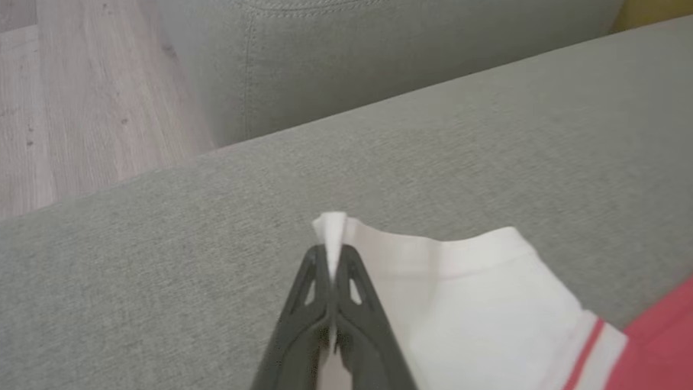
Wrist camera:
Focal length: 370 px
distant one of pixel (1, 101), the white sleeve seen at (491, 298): pixel (1, 101)
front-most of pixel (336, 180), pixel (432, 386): pixel (432, 386)
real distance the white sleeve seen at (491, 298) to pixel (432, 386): 1.8 in
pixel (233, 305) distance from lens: 6.1 in
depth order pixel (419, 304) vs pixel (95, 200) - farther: pixel (95, 200)
